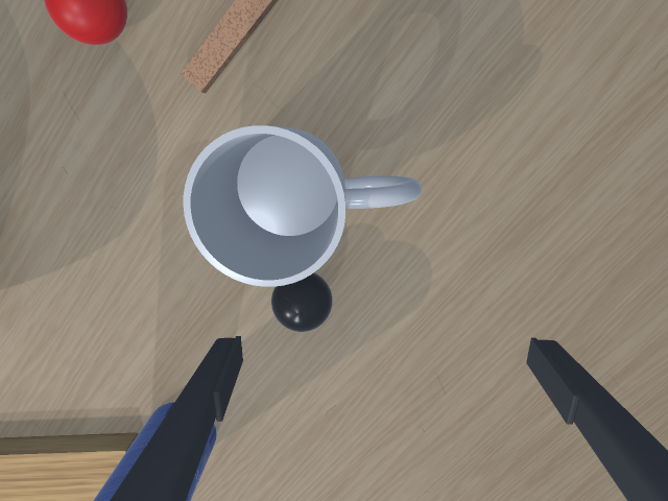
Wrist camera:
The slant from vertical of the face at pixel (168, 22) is 90 degrees.
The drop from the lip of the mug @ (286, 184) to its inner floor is 80 millimeters.
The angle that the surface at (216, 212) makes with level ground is 89 degrees.
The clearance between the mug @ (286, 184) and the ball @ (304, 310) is 16 millimeters.
